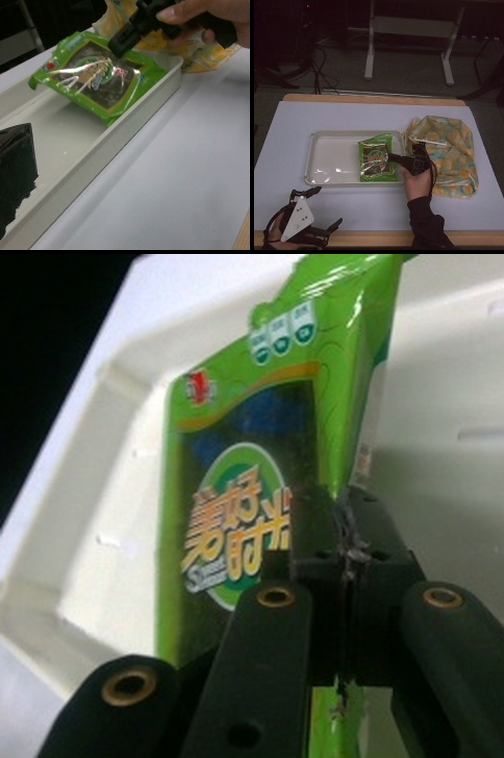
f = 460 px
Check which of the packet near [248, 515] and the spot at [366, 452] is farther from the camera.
the packet near [248, 515]
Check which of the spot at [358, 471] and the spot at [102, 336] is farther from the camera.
the spot at [102, 336]
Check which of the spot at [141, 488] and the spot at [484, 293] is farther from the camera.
the spot at [141, 488]
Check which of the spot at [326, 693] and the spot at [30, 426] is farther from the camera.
the spot at [30, 426]
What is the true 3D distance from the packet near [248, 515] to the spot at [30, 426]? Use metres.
0.541m
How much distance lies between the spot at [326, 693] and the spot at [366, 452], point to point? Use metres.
0.054m
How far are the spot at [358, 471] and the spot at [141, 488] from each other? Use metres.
0.216m
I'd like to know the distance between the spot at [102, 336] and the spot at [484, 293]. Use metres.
0.421m
